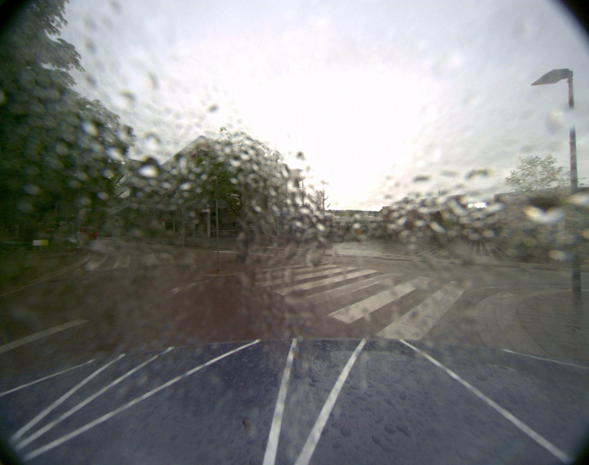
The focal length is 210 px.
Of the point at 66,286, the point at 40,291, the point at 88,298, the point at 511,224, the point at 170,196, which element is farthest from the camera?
the point at 511,224

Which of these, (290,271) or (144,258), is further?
(144,258)

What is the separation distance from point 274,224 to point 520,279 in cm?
2614

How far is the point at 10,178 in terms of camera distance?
10.8 meters

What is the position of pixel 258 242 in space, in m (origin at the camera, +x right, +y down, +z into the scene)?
(-4.05, 0.79, 22.34)

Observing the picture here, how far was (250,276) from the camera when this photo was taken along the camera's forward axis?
25.8ft

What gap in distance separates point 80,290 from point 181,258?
21.3ft

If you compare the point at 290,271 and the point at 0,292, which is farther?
the point at 290,271

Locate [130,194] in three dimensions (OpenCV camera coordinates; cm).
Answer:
(-3065, -750, 3845)

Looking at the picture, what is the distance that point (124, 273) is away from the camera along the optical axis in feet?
27.0

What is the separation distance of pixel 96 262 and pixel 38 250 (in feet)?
14.2

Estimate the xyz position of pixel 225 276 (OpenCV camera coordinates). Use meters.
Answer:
(-2.57, 1.52, 7.58)

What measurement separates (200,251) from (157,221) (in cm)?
3195

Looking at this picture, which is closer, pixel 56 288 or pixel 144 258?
pixel 56 288

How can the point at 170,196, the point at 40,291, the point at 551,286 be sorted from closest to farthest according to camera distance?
the point at 40,291 < the point at 551,286 < the point at 170,196

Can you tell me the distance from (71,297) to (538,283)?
1548cm

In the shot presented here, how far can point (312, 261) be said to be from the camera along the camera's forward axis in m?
13.7

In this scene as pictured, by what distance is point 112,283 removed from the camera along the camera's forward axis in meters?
6.64

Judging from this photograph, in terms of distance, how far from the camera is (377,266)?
1225 centimetres

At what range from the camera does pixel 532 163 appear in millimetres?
14635

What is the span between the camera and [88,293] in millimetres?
5658

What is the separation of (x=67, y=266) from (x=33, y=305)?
6343 mm

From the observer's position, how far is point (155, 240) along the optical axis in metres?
29.1
